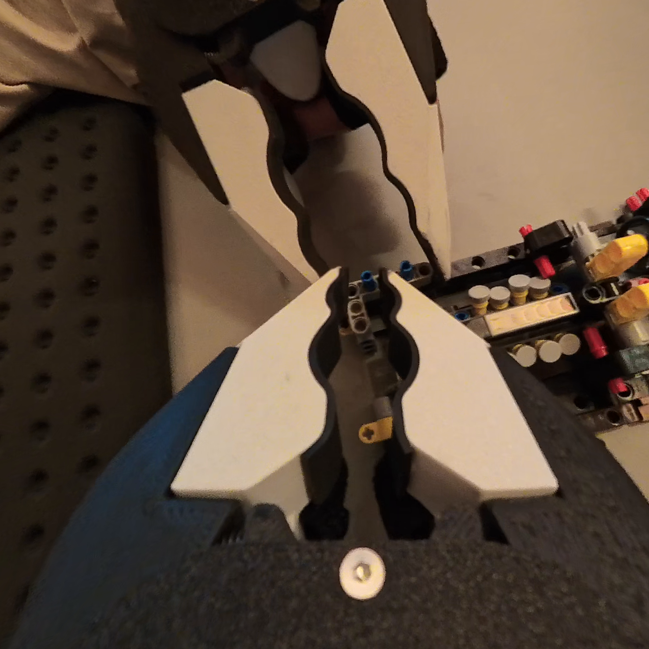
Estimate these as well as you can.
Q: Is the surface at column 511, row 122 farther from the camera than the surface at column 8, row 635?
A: Yes
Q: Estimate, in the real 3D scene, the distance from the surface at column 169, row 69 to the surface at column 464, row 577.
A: 164 mm
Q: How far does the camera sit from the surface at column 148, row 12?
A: 127 mm
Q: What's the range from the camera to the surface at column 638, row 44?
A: 193 mm
